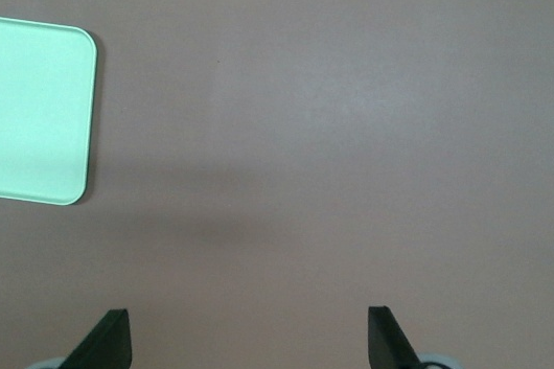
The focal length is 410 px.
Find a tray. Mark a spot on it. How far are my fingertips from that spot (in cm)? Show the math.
Where the fingertips would meet: pixel (249, 314), depth ≈ 16.4 cm
Tray: pixel (17, 78), depth ≈ 59.8 cm
Ahead = object depth - fingertip depth = 59.8 - 16.4 = 43.4 cm
Right of the fingertips ≈ -37.6 cm
Down from the fingertips ≈ -19.1 cm
Distance = sqrt(ahead^2 + right^2 + down^2) = sqrt(43.4^2 + (-37.6)^2 + (-19.1)^2) = 60.5 cm
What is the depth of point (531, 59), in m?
0.59
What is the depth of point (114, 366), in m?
0.13
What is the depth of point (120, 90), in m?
0.60
